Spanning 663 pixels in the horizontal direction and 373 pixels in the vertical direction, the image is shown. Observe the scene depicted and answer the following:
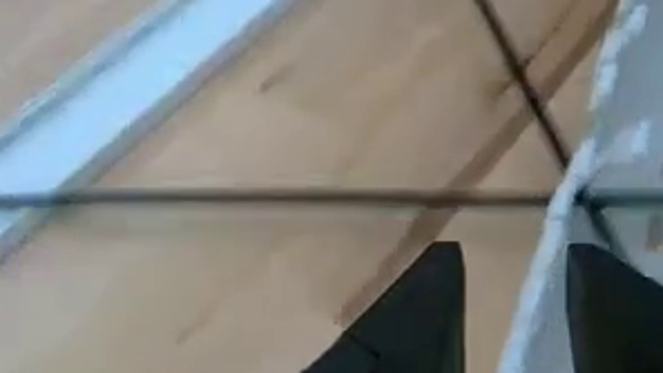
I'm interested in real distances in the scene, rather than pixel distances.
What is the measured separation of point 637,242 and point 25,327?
0.672ft

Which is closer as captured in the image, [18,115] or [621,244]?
[621,244]

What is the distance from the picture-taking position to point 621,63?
0.850 ft

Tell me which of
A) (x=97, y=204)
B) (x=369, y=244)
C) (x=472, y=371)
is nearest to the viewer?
(x=472, y=371)

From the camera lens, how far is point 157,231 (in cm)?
27.5

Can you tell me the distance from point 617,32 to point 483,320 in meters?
0.131

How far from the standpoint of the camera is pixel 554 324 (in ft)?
0.696

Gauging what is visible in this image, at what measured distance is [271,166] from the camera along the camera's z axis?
27.9 cm

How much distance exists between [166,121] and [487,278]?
151mm

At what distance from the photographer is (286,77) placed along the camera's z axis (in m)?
0.305

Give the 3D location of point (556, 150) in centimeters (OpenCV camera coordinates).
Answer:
(8.0, -1.3, 24.8)

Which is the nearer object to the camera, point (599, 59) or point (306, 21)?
point (599, 59)

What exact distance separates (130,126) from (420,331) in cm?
24.7

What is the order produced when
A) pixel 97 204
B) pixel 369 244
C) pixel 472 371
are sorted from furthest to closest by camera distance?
pixel 97 204 > pixel 369 244 > pixel 472 371

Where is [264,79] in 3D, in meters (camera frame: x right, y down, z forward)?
(-0.026, -0.045, 0.307)

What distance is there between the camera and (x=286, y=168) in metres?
0.276

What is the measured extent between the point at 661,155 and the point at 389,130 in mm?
100

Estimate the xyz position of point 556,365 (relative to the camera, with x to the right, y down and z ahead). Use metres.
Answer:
(0.066, 0.052, 0.205)

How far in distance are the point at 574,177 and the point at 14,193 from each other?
0.697 feet

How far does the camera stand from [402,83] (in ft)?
0.939

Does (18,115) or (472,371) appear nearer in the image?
(472,371)

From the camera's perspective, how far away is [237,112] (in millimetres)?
300

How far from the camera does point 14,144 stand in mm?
319
